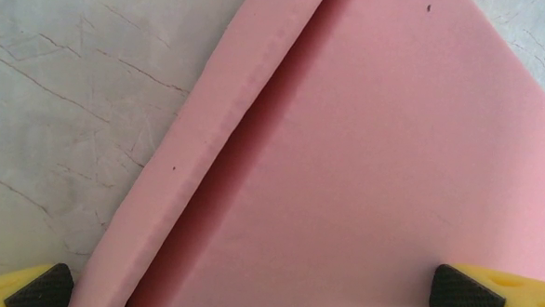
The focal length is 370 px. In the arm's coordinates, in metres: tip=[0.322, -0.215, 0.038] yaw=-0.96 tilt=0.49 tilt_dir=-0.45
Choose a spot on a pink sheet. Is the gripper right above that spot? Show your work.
Pink sheet: pixel (389, 157)
Spot straight below the gripper: (251, 283)
Offset right in the picture: about 0.032 m
Offset up in the picture: about 0.032 m
Picture right, in the arm's axes = (cos(yaw), sin(yaw)) = (cos(-0.96), sin(-0.96)) = (0.574, -0.819)
Picture up, in the arm's axes = (-sin(yaw), cos(yaw)) = (0.819, 0.574)
Move = offset right * picture right + offset up * picture up = 0.032 * (0.574, -0.819) + 0.032 * (0.819, 0.574) = (0.045, -0.008) m
New position = tip + move = (0.322, -0.215) + (0.045, -0.008) = (0.367, -0.223) m
Distance to move = sqrt(0.045^2 + (-0.008)^2) = 0.046 m
Lined up (within 0.02 m)? 0.046 >= 0.02, so no
